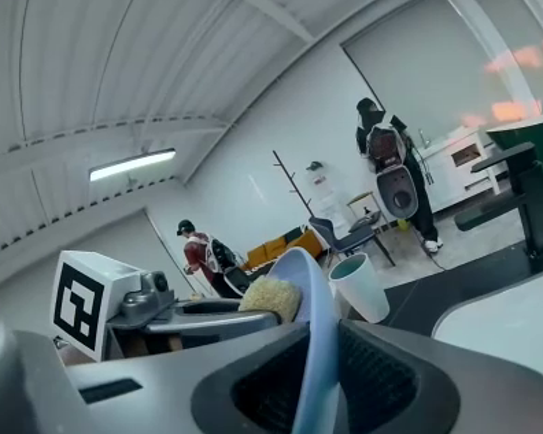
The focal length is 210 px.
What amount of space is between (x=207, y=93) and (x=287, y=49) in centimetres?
121.8

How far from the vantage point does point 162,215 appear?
169.29 inches

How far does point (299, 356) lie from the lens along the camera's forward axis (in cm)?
7.8

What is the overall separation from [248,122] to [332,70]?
1.547 metres

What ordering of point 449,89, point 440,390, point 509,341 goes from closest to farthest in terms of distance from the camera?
1. point 440,390
2. point 509,341
3. point 449,89

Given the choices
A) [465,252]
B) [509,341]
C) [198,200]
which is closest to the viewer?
[509,341]

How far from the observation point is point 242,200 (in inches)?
156.05

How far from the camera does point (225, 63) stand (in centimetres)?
229.1

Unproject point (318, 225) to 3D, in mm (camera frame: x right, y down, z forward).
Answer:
(432, 76, 1887)

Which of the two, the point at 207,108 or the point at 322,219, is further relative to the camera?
the point at 207,108

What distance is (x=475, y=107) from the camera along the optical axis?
1509 millimetres

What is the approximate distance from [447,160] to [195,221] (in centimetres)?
464.5

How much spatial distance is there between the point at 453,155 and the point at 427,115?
0.772 m

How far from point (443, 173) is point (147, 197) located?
196.06 inches

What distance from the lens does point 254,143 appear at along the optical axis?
3.412m

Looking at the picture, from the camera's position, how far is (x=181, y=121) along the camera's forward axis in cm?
291.4

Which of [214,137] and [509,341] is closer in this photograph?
[509,341]

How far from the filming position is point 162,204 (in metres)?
4.353

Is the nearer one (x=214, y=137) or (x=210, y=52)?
(x=210, y=52)

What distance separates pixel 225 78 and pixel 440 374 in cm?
323.7

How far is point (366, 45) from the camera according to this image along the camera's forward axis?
205.8cm

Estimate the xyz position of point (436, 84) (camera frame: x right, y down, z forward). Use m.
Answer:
(1.857, -1.672, 1.716)

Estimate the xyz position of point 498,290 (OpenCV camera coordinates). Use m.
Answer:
(0.322, 0.113, 0.175)
